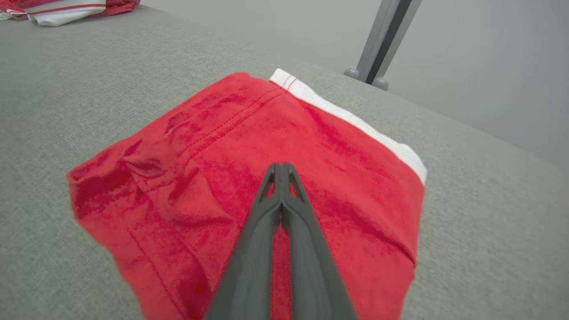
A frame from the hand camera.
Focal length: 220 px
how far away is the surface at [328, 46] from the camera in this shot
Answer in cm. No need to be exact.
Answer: 55 cm
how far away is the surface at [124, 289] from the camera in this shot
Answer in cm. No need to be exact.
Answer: 11 cm
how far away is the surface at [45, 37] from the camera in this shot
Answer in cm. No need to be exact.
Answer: 27 cm
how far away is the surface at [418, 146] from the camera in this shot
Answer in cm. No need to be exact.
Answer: 21 cm
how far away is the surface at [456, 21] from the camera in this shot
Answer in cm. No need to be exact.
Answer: 40 cm
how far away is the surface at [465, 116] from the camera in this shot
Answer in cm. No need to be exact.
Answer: 50 cm
